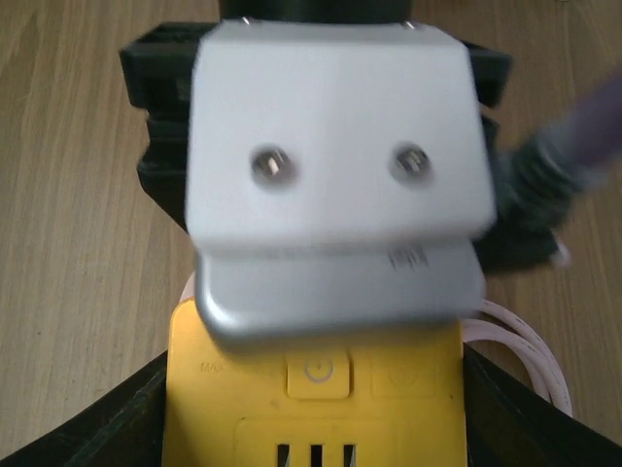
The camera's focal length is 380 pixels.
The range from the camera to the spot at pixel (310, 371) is 7.3 centimetres.
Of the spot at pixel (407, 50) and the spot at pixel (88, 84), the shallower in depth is the spot at pixel (407, 50).
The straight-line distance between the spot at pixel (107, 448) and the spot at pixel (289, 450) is 3.2 centimetres.
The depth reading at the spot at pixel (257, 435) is 7.2 centimetres.
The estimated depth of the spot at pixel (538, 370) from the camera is 21.0 centimetres.
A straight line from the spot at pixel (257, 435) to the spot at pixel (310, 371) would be 1.6 centimetres long.
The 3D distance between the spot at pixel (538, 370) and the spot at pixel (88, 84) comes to 30.7 centimetres.
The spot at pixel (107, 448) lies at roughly 6.5 centimetres from the camera.
